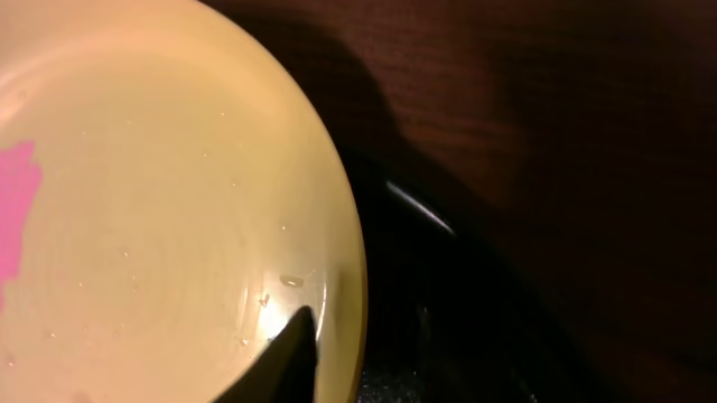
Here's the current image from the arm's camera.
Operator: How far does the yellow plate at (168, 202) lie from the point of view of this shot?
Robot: approx. 5.1 inches
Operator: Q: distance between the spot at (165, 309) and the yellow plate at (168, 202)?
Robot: approx. 1.5 inches
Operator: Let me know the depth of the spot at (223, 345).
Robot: approx. 4.7 inches
